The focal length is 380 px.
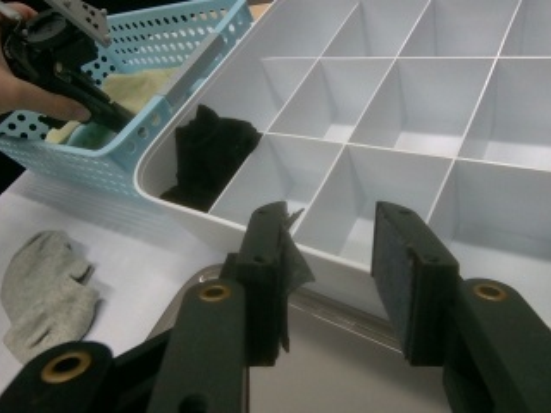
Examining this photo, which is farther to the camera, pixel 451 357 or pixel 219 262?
pixel 219 262

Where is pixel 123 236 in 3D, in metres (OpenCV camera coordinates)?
(-0.133, 0.027, 0.337)

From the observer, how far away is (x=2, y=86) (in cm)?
28.3

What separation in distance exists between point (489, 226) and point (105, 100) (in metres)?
0.36

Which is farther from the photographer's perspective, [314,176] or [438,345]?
[314,176]

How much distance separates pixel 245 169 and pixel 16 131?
0.37m

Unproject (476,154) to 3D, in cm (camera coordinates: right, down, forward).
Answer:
(11.9, -3.1, 21.5)

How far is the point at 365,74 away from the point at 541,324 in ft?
0.78

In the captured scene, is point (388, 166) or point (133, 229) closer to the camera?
point (388, 166)

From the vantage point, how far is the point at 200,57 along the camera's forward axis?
1.002ft

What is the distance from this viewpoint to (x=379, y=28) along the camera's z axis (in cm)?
31.2

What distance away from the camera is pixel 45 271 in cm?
34.5

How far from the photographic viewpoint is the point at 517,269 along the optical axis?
0.19 meters

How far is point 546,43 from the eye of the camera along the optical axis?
9.73 inches

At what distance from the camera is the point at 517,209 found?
0.18m

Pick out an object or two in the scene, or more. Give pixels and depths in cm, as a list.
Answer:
- black sock (209, 155): 23.3 cm
- white compartment tray (191, 210): 19.8 cm

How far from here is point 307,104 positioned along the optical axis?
0.28 metres

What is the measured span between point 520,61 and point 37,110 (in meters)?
0.35
